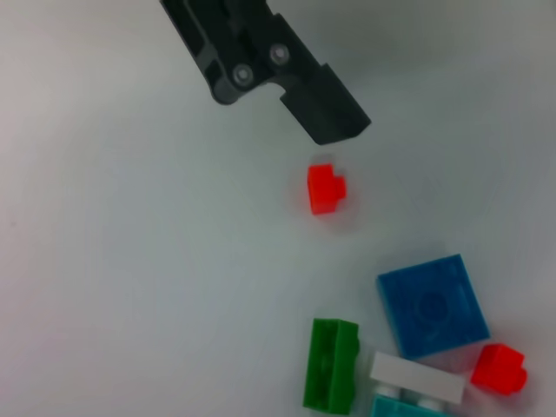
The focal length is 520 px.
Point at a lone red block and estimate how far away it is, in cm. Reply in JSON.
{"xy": [326, 188], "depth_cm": 20.1}
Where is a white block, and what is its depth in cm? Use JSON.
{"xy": [417, 378], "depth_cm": 18.1}
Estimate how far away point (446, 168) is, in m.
0.216
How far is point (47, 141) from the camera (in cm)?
22.3
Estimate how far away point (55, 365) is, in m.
0.199
